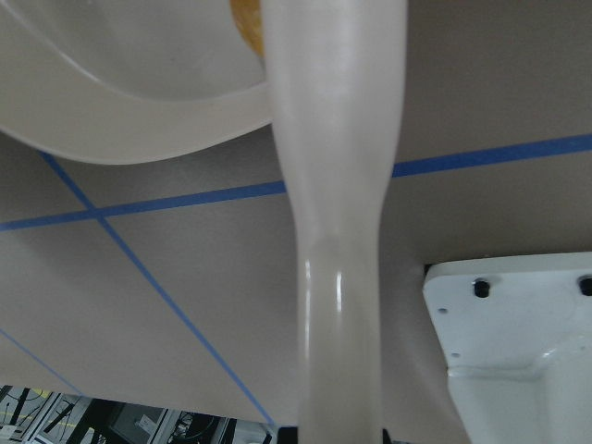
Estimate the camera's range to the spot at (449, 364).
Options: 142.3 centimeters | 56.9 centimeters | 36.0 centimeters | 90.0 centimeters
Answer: 36.0 centimeters
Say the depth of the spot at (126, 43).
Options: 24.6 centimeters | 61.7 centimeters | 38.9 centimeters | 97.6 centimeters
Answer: 24.6 centimeters
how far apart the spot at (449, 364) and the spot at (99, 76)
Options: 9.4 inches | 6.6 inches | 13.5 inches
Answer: 13.5 inches
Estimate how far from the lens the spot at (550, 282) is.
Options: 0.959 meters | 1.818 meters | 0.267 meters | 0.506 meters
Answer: 0.267 meters
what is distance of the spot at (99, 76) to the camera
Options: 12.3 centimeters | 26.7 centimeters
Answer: 26.7 centimeters
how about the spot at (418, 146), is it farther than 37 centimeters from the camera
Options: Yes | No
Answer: No
